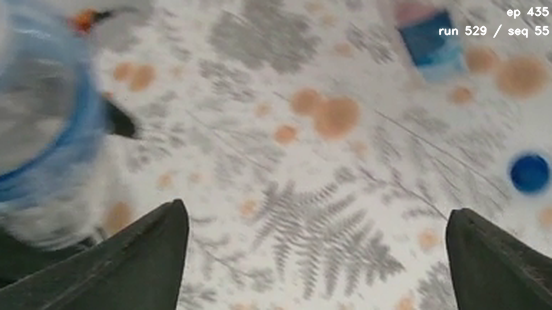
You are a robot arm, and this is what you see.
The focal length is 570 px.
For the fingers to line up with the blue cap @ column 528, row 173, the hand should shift 0.162 metres right.
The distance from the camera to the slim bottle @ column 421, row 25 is 0.419 metres.
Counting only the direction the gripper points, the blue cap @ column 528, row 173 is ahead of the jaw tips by 0.187 metres.
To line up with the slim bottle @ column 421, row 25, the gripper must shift right.
